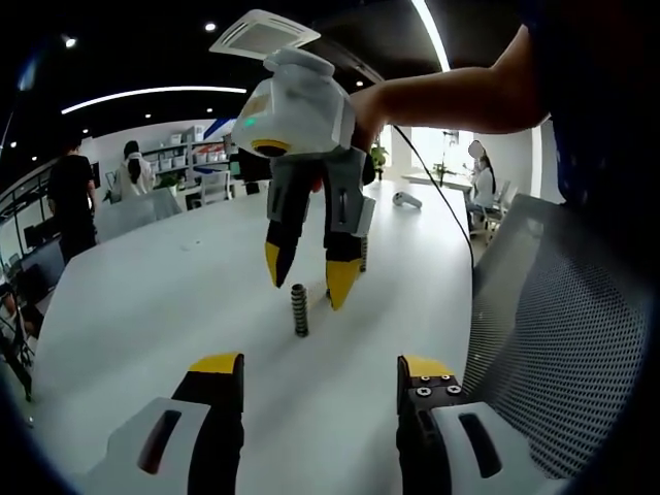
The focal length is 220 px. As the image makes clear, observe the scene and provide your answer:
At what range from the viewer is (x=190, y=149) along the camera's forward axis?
335.8 cm

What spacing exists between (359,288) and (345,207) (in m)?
0.162

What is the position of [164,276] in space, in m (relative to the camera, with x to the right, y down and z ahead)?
(-0.309, 0.041, 0.331)

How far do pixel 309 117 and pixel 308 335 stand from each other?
0.200 m

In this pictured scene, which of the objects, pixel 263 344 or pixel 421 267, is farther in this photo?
pixel 421 267

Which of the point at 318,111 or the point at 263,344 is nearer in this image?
the point at 318,111

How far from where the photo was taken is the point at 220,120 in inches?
144.91

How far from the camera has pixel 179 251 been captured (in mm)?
452

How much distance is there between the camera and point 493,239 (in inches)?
12.48

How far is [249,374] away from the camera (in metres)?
0.169

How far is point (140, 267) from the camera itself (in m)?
0.366

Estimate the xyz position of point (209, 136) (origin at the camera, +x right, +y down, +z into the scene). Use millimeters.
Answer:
(-2494, -2525, 3674)

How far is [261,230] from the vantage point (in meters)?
0.568

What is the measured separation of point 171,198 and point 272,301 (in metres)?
1.078

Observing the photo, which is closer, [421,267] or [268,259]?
[268,259]

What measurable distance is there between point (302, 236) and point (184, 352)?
0.367m

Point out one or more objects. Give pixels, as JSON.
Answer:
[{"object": "grey mesh chair", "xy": [557, 308]}]

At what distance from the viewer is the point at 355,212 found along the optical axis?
0.164m
